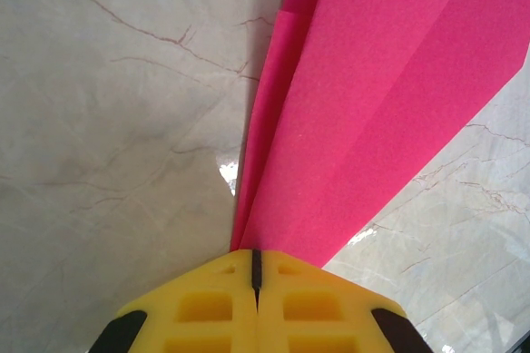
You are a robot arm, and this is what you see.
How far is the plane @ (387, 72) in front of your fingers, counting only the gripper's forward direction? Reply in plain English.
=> 28 mm.
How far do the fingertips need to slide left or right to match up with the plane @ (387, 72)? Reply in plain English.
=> 36 mm to the right.
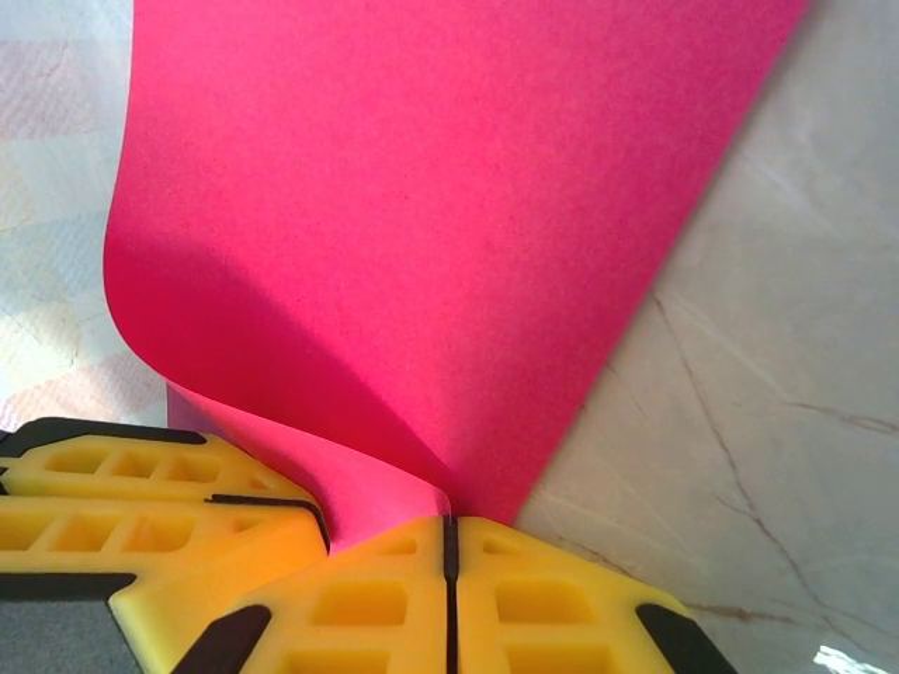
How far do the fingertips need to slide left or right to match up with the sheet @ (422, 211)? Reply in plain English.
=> 4 mm to the left.
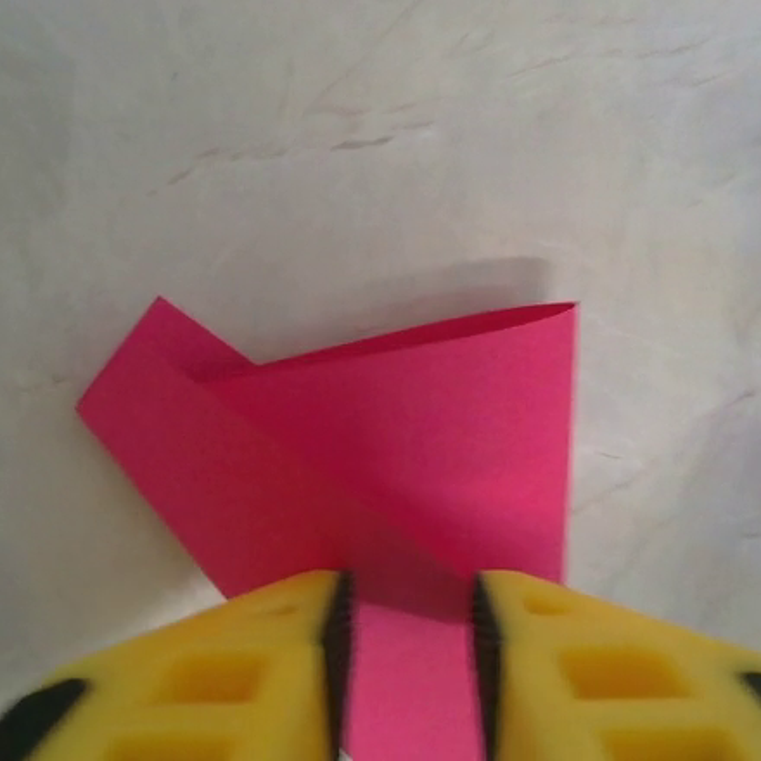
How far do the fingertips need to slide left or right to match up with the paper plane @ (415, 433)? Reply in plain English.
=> 1 mm to the right.
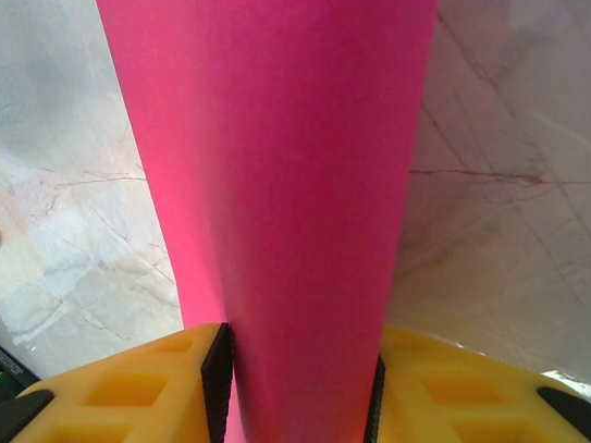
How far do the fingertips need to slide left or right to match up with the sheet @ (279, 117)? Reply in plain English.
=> 2 mm to the left.
